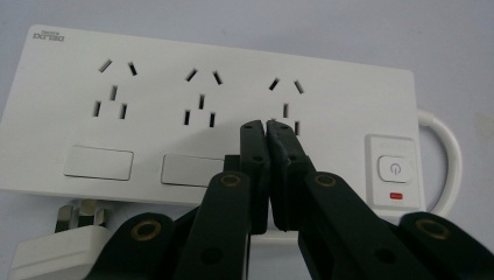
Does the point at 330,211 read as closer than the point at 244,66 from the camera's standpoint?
Yes

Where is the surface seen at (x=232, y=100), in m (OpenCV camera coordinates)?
(-0.008, -0.021, 0.133)

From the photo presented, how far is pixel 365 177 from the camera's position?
0.13 metres

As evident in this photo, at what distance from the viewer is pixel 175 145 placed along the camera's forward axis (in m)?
0.12

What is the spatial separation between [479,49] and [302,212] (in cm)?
21.2

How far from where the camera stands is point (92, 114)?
0.12 metres

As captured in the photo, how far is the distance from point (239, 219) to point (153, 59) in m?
0.11

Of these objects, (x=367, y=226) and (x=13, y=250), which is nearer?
(x=367, y=226)

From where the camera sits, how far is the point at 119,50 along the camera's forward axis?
132mm

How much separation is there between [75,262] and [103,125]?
0.06 metres

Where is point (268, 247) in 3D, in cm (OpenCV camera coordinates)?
(1.2, 6.0, 14.1)

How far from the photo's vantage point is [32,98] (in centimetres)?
12.2

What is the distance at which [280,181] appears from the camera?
0.08 meters

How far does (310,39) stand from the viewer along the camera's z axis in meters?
0.18

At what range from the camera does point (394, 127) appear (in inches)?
5.48

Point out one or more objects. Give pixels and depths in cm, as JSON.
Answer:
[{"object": "power strip", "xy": [176, 130], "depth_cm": 12.6}]

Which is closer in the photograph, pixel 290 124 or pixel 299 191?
pixel 299 191

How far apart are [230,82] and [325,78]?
5.4 centimetres
